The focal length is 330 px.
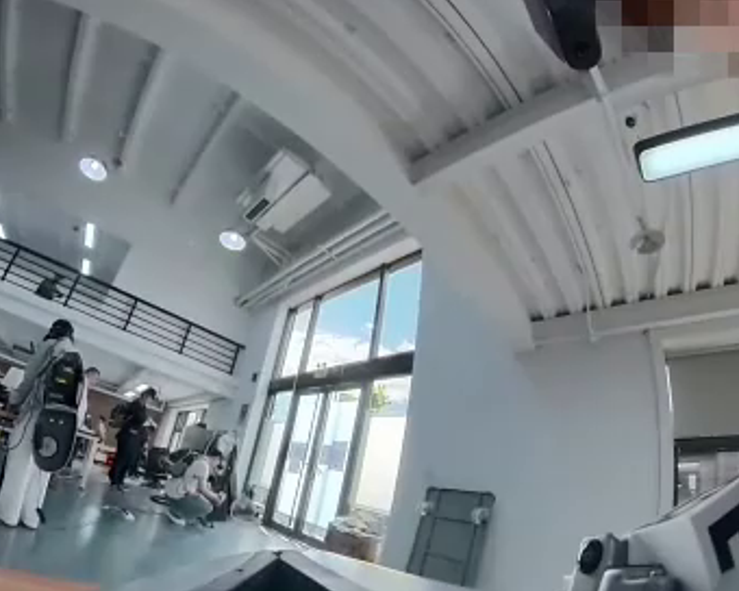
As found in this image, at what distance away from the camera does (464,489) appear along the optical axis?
264.6 centimetres

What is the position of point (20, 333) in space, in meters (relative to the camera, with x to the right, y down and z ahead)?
(-6.633, 0.237, 4.147)

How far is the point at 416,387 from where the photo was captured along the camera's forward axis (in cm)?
365.1

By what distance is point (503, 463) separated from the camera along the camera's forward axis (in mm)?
2615

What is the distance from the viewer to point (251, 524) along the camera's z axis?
3.94 m

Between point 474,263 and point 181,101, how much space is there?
5321mm

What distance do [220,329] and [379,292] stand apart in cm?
381.1

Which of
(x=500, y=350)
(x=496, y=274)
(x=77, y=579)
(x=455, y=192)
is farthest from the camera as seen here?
(x=500, y=350)

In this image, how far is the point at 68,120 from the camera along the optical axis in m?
4.47

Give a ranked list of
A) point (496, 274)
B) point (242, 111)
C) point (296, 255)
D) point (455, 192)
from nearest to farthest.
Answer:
point (455, 192), point (496, 274), point (242, 111), point (296, 255)

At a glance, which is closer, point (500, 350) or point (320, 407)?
point (500, 350)

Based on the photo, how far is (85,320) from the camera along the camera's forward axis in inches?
179.31

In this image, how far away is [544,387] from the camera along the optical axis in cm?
279.3

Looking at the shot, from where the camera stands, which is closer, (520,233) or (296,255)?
(520,233)

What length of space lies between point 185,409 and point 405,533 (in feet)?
18.34

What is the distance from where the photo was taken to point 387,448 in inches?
148.33

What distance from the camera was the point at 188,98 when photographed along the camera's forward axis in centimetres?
476.0

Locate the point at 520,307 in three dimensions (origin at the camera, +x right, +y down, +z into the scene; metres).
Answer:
(1.297, 0.060, 2.901)

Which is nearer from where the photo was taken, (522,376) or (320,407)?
(522,376)

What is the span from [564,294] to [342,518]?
10.484 ft

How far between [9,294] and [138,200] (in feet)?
10.70

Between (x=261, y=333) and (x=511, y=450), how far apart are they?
5.59 meters

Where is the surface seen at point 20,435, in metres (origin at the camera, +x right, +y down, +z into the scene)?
(-2.208, 0.762, 1.203)
